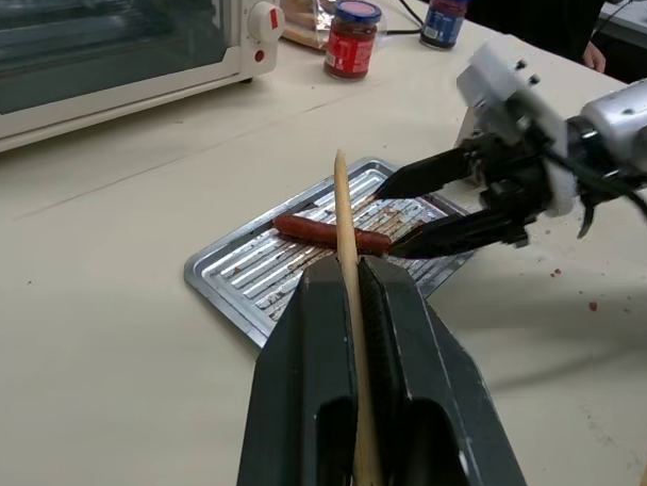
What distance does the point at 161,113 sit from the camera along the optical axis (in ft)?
1.471

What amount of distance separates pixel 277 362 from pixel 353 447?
0.057ft

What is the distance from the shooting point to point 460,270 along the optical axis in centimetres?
34.3

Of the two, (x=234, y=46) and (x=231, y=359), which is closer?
(x=231, y=359)

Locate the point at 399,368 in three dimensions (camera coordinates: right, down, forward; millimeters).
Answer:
(11, 19, 62)

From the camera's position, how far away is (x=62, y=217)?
33.4 centimetres

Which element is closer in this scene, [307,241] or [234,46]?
[307,241]

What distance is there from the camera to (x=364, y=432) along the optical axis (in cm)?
6.8

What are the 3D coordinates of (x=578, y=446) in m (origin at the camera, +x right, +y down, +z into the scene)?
(0.160, 0.127, 0.261)

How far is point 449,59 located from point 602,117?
457 mm

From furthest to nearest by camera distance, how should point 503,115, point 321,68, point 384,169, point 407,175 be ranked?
point 321,68, point 384,169, point 407,175, point 503,115

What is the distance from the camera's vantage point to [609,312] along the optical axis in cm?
33.9

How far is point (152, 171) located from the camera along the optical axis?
387 mm

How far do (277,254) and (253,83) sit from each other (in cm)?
28.9

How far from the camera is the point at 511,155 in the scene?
271mm

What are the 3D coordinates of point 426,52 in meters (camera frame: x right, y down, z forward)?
(0.165, -0.307, 0.677)

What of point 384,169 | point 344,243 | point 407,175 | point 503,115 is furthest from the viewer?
point 384,169

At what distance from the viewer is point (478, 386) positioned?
6.4 cm

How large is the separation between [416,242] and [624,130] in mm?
149

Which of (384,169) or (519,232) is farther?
(384,169)

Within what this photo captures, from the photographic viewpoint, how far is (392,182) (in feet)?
1.086

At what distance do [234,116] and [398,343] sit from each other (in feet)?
1.456
